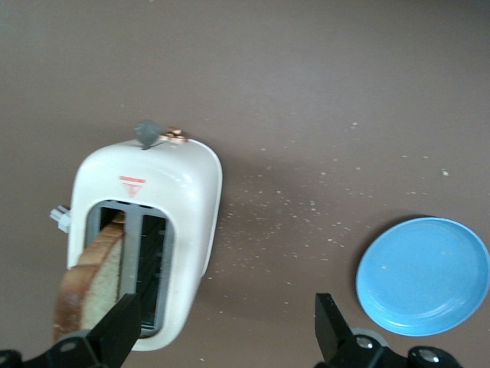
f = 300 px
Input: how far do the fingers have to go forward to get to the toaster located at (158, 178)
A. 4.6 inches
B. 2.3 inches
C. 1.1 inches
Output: A
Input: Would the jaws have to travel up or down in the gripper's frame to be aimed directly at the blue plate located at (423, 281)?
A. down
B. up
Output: A
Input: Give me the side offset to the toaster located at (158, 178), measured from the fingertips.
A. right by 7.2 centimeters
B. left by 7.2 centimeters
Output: B
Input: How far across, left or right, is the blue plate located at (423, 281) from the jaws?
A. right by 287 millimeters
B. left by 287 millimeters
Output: A
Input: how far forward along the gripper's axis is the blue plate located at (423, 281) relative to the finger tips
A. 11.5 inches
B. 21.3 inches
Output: A
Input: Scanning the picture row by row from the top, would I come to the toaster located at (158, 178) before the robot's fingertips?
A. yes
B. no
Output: A
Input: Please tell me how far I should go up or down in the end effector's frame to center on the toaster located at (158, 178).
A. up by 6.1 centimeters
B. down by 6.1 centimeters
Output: A
